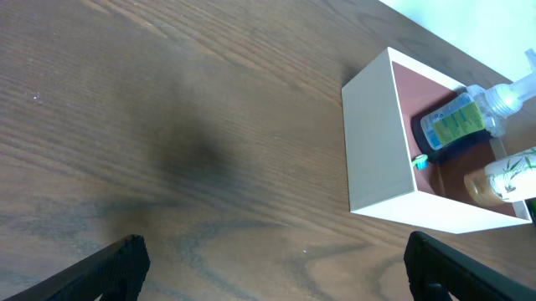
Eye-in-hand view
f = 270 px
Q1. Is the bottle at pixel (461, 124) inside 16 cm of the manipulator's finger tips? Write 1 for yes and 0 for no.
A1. 0

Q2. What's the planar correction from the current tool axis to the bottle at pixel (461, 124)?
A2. right 25.9 cm; down 5.7 cm

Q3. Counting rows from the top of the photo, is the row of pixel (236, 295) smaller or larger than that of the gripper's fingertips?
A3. larger

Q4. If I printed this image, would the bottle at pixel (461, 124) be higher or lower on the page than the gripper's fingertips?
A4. higher

